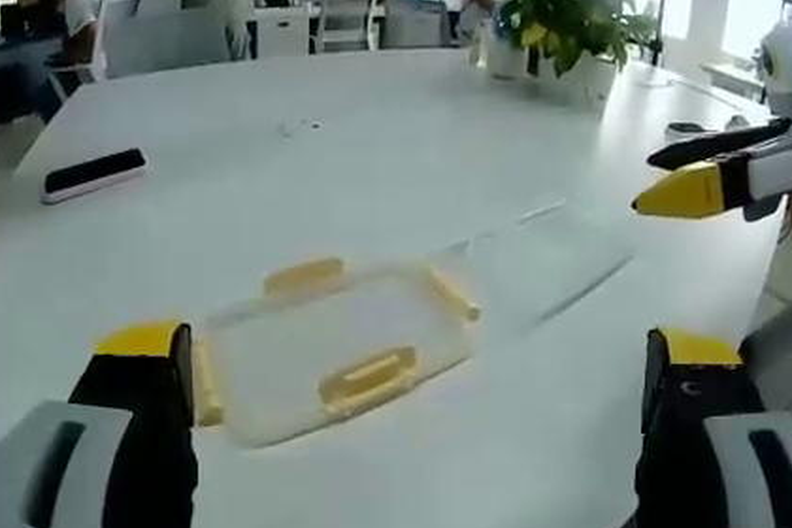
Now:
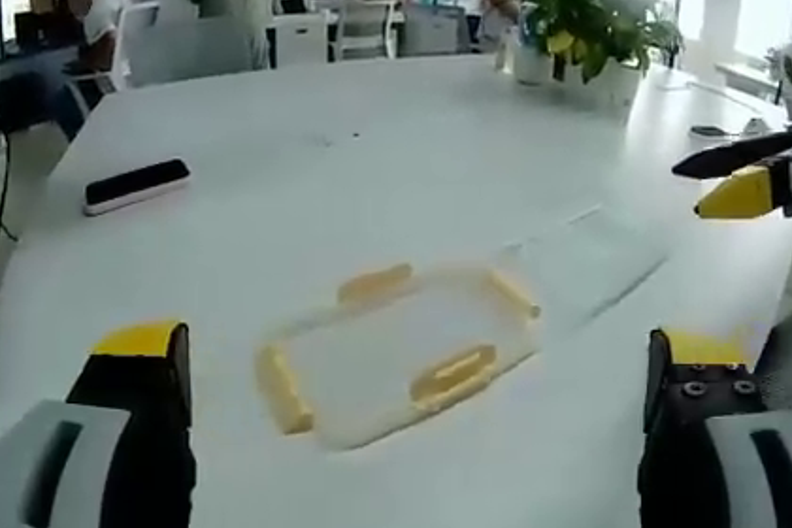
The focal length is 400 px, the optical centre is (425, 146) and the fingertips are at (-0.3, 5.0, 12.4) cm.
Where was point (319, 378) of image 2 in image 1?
[240, 371]
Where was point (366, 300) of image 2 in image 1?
[295, 294]
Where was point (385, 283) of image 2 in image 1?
[314, 278]
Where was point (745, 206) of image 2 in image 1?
[693, 205]
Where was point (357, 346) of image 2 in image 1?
[280, 341]
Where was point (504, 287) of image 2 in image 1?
[441, 287]
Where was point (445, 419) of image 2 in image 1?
[365, 422]
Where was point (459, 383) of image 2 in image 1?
[374, 387]
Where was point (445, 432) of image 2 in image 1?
[368, 435]
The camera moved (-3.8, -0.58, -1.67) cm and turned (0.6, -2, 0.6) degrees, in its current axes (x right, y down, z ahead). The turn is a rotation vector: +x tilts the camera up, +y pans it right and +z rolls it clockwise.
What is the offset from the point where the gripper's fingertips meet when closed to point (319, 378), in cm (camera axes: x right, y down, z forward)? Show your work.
Same point in image 1: (240, 371)
Lens distortion: too large to triangulate
Depth ≈ 22.0 cm
Right of the camera ≈ -6.8 cm
Down from the camera ≈ 14.9 cm
Offset = (right, down, depth) - fingertips = (-6.8, 14.9, 22.0) - (-0.3, 5.0, 12.4) = (-6.5, 9.9, 9.6) cm
Between the fingers? no
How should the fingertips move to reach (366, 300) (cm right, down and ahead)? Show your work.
Same point in image 1: (295, 294)
Lens distortion: too large to triangulate
Depth ≈ 28.3 cm
Right of the camera ≈ -4.4 cm
Down from the camera ≈ 11.6 cm
Offset = (right, down, depth) - fingertips = (-4.4, 11.6, 28.3) - (-0.3, 5.0, 12.4) = (-4.1, 6.6, 15.9) cm
Between the fingers? no
